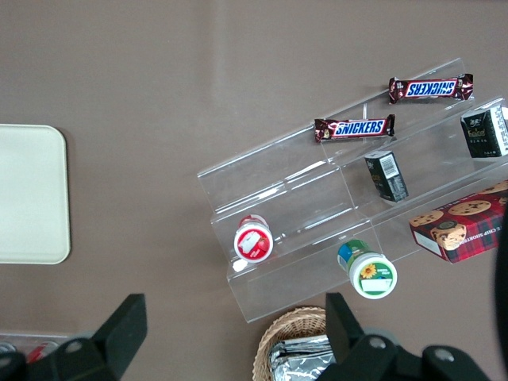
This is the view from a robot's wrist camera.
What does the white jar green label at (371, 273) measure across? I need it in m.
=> I'd put it at 0.046 m.
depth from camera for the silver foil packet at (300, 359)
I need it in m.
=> Approximately 0.540 m.
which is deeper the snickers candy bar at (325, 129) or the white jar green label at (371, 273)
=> The snickers candy bar, it's more distant.
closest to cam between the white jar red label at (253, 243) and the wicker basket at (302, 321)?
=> Looks like the white jar red label.
